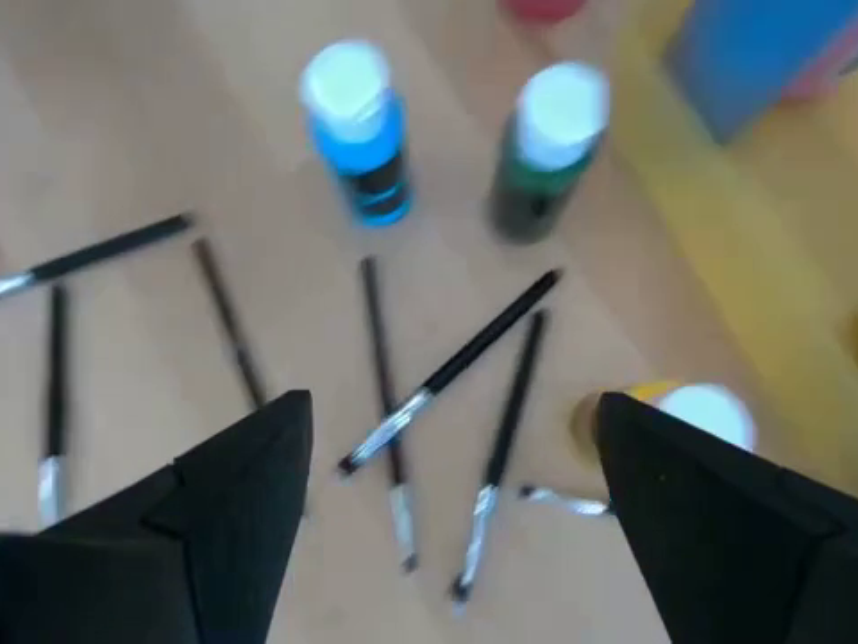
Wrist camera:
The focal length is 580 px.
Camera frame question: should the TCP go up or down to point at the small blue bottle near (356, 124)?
up

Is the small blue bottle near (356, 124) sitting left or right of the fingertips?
left

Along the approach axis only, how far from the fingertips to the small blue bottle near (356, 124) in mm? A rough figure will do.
108

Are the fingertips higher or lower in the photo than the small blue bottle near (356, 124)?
lower

